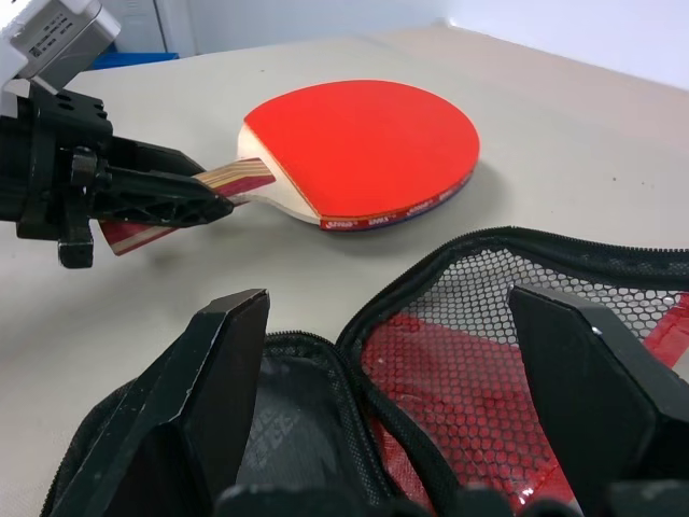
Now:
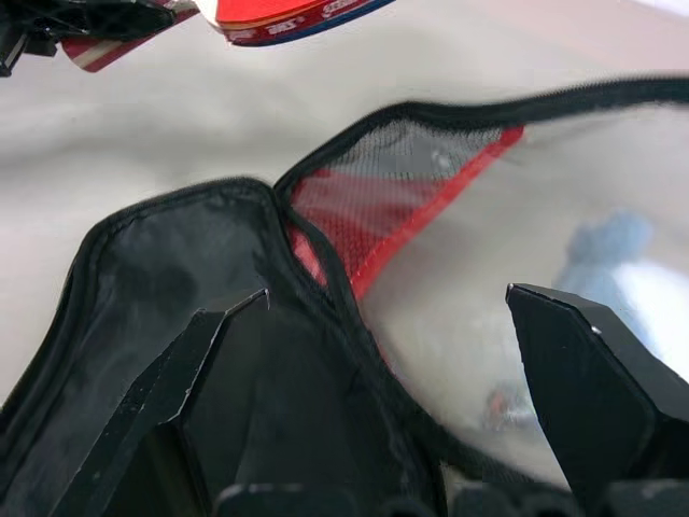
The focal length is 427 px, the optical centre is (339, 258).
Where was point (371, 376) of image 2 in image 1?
out of view
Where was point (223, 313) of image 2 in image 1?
on the gripper
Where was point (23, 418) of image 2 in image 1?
out of view
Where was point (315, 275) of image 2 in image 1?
[421, 505]
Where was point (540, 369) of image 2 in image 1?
on the gripper
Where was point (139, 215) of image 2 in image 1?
hidden
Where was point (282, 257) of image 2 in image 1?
[367, 471]
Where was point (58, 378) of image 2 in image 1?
out of view
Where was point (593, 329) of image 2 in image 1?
on the gripper
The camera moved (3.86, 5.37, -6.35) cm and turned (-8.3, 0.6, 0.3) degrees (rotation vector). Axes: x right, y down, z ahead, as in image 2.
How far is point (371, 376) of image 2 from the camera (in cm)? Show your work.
Same point in image 1: out of view, so can't triangulate
Estimated depth ≈ 18.6 cm
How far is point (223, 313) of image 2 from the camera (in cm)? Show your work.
Same point in image 1: it moves with the camera, so can't triangulate
Estimated depth ≈ 7.7 cm
